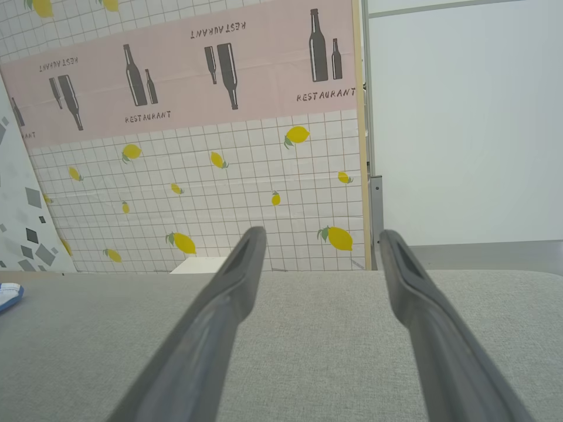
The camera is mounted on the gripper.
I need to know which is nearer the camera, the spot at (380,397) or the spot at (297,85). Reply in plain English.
I'd say the spot at (380,397).

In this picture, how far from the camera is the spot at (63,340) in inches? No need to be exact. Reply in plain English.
Approximately 16 inches.

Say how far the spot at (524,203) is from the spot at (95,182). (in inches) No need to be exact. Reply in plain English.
Best guess: 60 inches.

